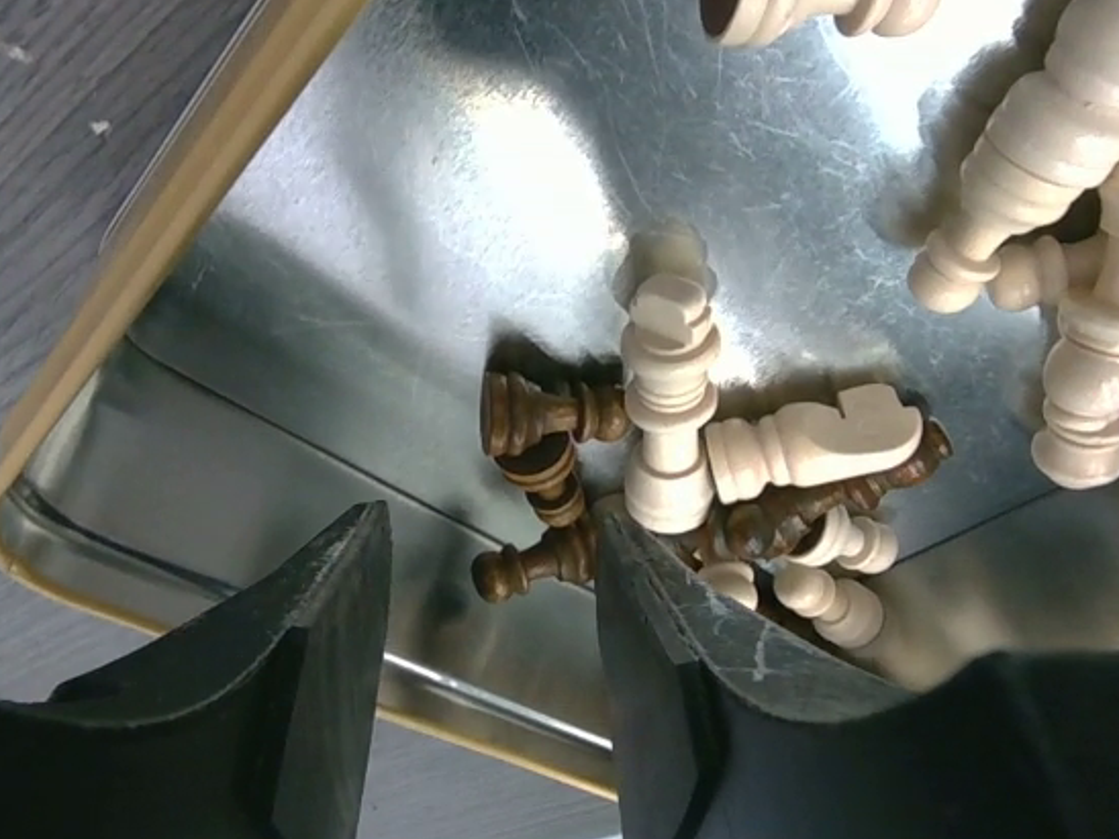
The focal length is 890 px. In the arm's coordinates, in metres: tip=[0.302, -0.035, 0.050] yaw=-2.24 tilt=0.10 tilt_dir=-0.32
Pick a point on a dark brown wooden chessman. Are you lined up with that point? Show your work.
Dark brown wooden chessman: at (525, 413)
Spot straight below the gripper: (489, 444)
Gap right in the image ≈ 0.006 m
Gap up in the image ≈ 0.006 m
Image right, in the arm's axes = (cos(yaw), sin(yaw)) = (cos(-2.24), sin(-2.24)) = (-0.620, -0.784)
Image up, in the arm's axes = (-sin(yaw), cos(yaw)) = (0.784, -0.620)
Move = gap right * image right + gap up * image up = 0.006 * (-0.620, -0.784) + 0.006 * (0.784, -0.620) = (0.001, -0.008) m
Goal = tip + move = (0.302, -0.035) + (0.001, -0.008) = (0.303, -0.043) m
Distance to move = sqrt(0.001^2 + (-0.008)^2) = 0.008 m
Lined up (within 0.02 m)? 0.008 < 0.02, so yes
